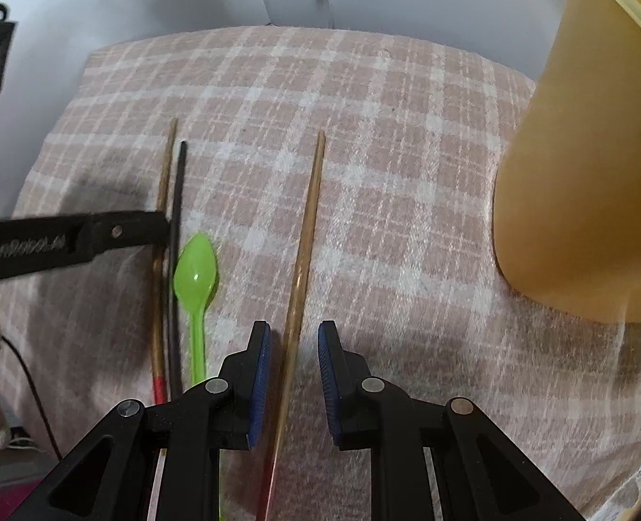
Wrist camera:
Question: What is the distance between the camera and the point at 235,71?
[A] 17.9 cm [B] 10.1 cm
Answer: [A]

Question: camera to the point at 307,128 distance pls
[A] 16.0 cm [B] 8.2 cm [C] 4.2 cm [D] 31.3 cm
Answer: [A]

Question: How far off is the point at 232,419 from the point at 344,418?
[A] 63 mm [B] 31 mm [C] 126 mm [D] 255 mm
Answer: [B]

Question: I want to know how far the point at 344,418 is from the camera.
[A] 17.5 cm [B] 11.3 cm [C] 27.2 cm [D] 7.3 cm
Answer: [D]

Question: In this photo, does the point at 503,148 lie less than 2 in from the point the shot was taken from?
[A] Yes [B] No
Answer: [B]

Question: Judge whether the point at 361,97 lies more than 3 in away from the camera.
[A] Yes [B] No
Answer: [A]

